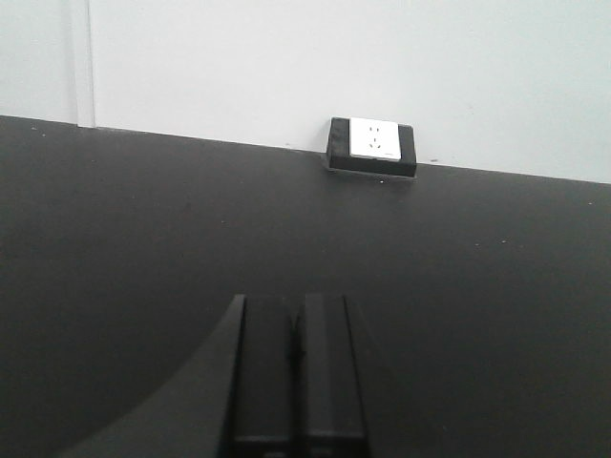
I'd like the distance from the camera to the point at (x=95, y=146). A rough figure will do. 29 inches.
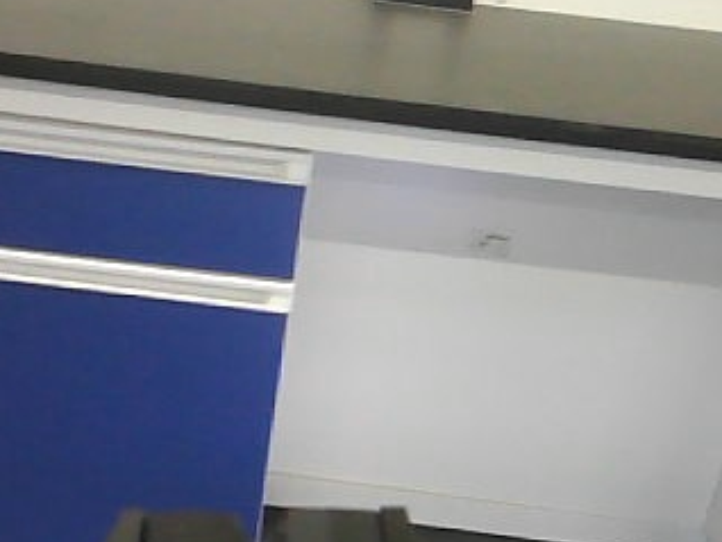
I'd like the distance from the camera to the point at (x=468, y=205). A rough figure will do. 61 inches.
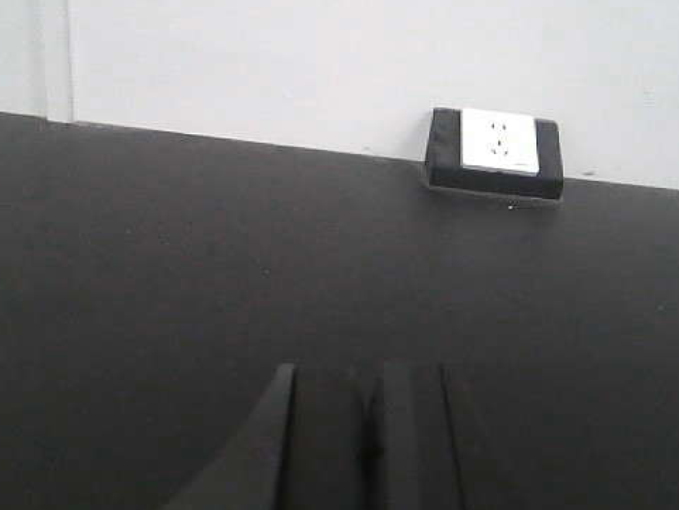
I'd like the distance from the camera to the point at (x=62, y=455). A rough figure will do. 14 inches.
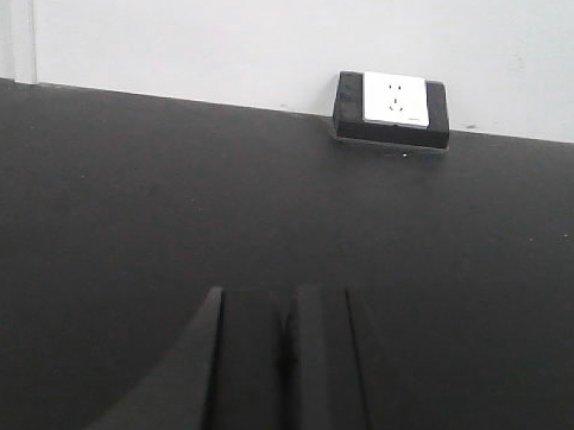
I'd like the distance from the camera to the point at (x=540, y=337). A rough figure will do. 17 inches.
